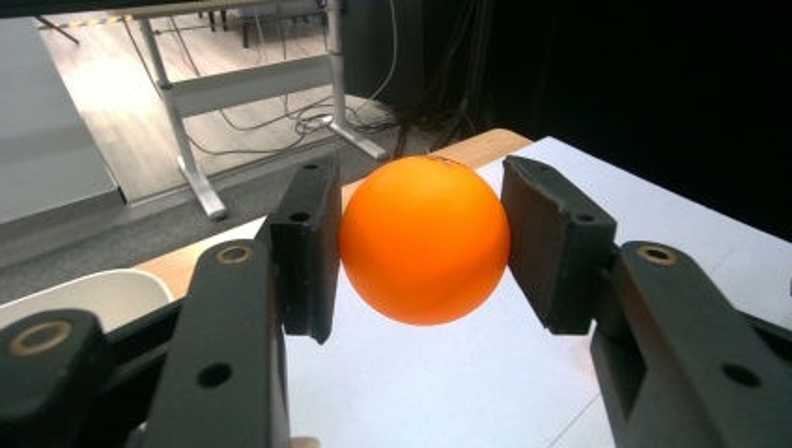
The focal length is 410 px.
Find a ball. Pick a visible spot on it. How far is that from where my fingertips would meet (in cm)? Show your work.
Where the fingertips would meet: pixel (413, 206), depth ≈ 10.8 cm
Ball: pixel (424, 241), depth ≈ 9.4 cm
Ahead = object depth − fingertip depth = 9.4 − 10.8 = -1.4 cm
Right of the fingertips ≈ 0.2 cm
Down from the fingertips ≈ 0.9 cm
Straight-line distance = √(ahead² + right² + down²) = √((-1.4)² + 0.2² + 0.9²) = 1.7 cm
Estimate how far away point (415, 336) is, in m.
0.360
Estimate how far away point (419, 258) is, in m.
0.094
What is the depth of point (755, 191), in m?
1.040
